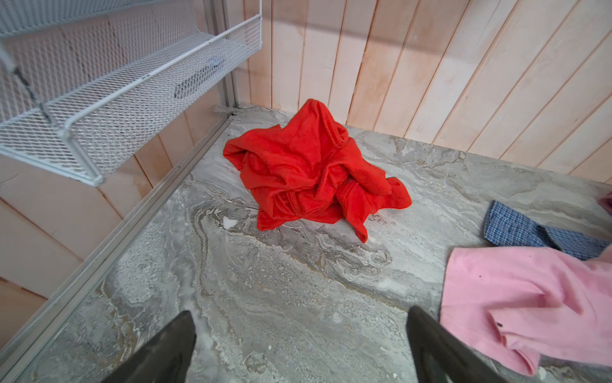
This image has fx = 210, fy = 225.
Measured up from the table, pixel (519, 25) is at 195 millimeters.
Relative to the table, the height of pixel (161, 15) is 170 millimeters.
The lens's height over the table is 256 millimeters.
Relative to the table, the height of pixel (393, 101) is 55 millimeters.
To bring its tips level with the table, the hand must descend 152 millimeters.
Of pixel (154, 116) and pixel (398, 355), pixel (154, 116) is higher.
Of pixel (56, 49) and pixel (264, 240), pixel (264, 240) is lower.
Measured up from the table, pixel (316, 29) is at 148 millimeters.
